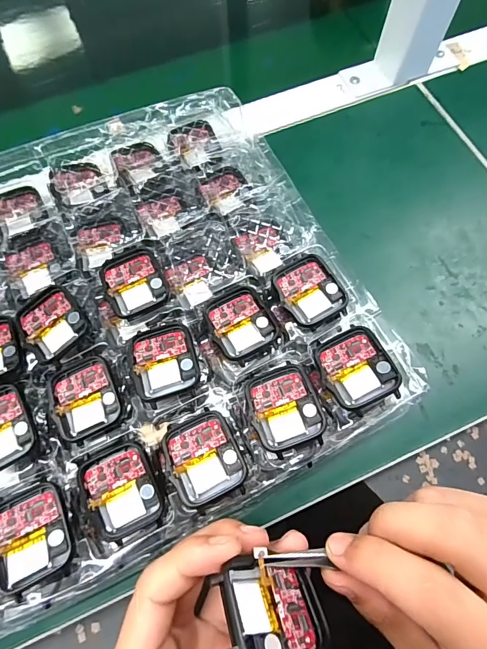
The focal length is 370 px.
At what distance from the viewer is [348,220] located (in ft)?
1.05

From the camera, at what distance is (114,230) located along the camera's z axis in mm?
267

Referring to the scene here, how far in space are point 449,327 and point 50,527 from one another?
0.953 ft

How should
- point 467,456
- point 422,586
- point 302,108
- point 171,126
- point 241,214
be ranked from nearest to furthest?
point 422,586 < point 241,214 < point 171,126 < point 302,108 < point 467,456

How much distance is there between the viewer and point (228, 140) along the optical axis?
0.969 ft

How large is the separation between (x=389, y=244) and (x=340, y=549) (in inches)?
9.35

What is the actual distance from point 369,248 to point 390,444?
15.7 centimetres

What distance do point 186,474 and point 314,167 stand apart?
0.28 meters

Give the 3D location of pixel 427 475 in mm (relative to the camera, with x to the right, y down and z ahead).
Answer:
(454, 371, 914)

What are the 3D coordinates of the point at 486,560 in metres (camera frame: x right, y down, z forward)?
(0.088, 0.086, 0.135)

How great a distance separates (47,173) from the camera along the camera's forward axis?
0.28 metres

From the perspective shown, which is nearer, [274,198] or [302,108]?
[274,198]

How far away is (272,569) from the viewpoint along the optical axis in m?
0.16

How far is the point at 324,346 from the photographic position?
0.727 feet

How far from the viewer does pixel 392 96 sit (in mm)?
364

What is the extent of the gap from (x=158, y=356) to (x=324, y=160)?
0.784ft

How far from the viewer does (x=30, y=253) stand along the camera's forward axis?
10.23 inches

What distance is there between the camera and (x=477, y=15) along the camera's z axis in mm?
655

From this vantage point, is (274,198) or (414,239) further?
(414,239)

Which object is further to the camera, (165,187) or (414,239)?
(414,239)

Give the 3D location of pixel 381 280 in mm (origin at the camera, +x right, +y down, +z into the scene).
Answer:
(112, -36, 301)

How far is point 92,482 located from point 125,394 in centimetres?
4.8

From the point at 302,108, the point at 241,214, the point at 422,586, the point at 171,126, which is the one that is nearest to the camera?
the point at 422,586
